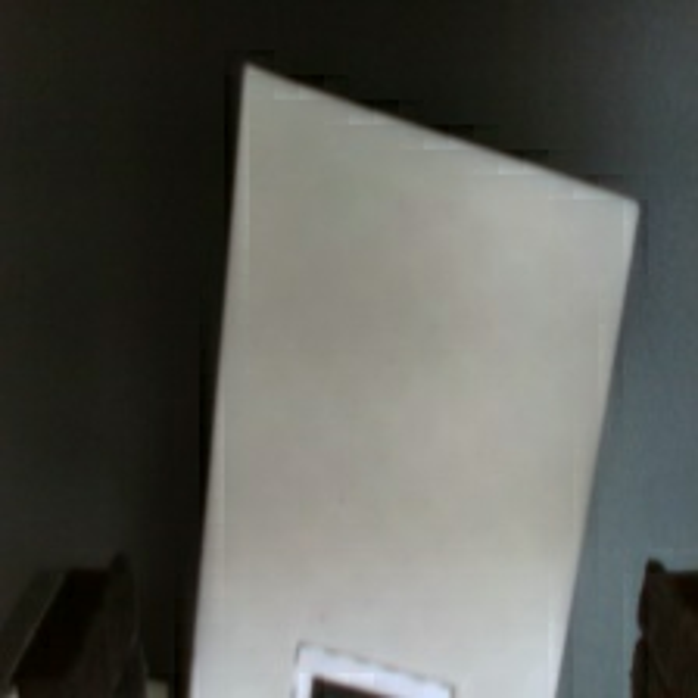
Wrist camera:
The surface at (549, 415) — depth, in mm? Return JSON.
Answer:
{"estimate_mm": 79}
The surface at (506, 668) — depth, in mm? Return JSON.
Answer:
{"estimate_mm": 83}
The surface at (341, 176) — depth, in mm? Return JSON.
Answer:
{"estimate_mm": 75}
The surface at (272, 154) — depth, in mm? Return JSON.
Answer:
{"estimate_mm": 75}
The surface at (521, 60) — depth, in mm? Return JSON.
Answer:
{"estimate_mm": 100}
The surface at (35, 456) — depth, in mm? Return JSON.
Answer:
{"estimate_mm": 108}
